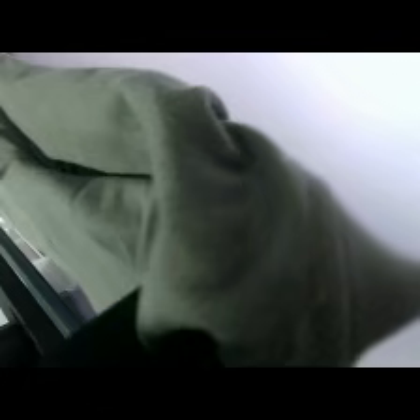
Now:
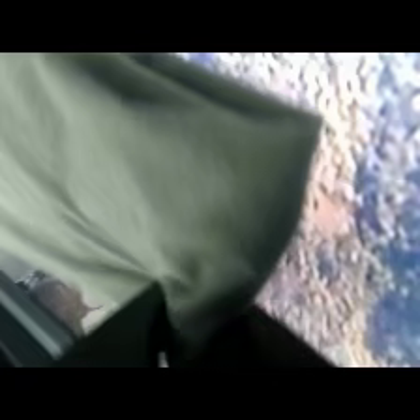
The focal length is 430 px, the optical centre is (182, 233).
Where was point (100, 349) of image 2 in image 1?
on the gripper
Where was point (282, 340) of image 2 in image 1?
on the gripper
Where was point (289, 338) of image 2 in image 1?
on the gripper
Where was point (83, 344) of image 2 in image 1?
on the gripper
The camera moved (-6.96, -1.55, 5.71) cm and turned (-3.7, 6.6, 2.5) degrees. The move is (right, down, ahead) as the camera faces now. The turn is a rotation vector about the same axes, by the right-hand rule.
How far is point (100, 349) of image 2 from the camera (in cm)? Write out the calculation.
Same point in image 1: it moves with the camera, so can't triangulate
Estimated depth ≈ 12.9 cm
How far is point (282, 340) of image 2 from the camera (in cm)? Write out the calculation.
Same point in image 1: it moves with the camera, so can't triangulate
Estimated depth ≈ 13.6 cm
